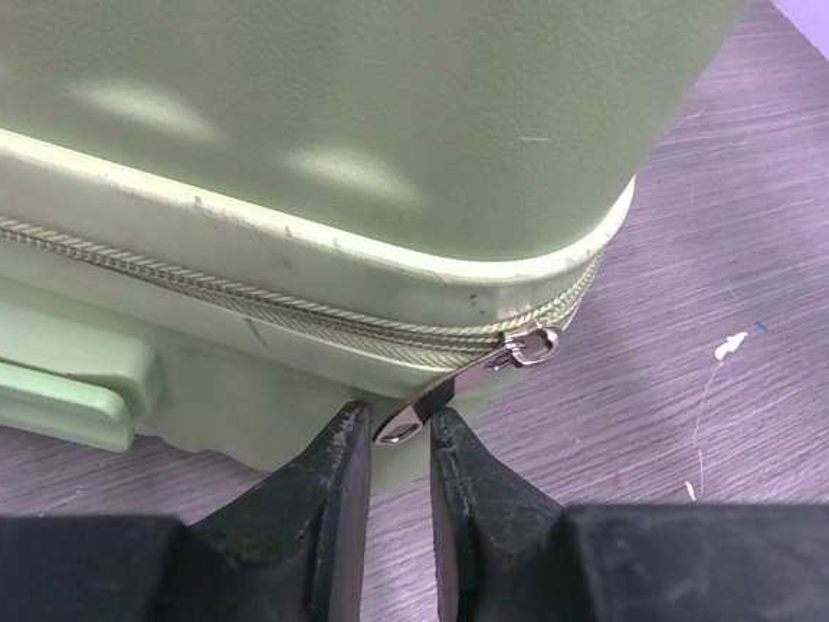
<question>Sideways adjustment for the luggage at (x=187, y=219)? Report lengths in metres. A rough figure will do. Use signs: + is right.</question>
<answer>-0.04</answer>
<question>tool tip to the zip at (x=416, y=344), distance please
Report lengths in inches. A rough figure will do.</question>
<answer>1</answer>
